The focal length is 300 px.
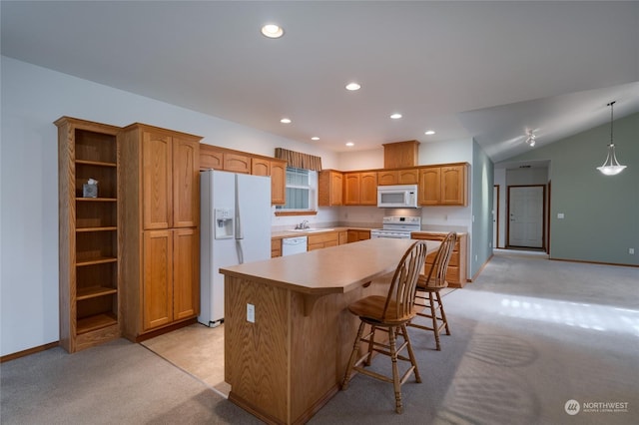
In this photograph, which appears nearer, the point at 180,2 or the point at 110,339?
the point at 180,2

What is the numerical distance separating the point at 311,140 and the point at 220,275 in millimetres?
3166

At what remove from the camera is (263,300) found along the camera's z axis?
1.79m

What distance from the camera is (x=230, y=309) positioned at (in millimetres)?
1983

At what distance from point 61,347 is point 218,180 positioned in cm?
210

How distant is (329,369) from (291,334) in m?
0.58

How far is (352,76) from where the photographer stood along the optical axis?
9.21 feet

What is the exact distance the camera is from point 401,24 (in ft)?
6.64

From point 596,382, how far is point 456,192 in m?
3.26

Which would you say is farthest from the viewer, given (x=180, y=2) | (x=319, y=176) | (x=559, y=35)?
(x=319, y=176)

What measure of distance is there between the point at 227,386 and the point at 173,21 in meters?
2.57

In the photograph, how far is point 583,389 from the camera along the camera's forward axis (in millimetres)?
2150

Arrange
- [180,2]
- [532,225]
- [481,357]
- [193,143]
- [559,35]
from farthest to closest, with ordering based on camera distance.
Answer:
1. [532,225]
2. [193,143]
3. [481,357]
4. [559,35]
5. [180,2]

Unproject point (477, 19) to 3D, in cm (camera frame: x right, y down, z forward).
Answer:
(105, -128, 197)

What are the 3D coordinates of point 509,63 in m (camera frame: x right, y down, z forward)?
(1.64, -1.28, 2.57)

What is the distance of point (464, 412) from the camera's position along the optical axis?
1.89m

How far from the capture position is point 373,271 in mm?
1853

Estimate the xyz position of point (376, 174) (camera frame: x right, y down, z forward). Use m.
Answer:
(1.14, -0.76, 5.90)

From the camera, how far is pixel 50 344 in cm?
271

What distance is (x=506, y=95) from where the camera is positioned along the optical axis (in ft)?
10.7

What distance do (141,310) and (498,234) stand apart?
1011cm

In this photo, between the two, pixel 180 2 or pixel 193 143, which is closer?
pixel 180 2

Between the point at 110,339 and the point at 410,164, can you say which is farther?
the point at 410,164
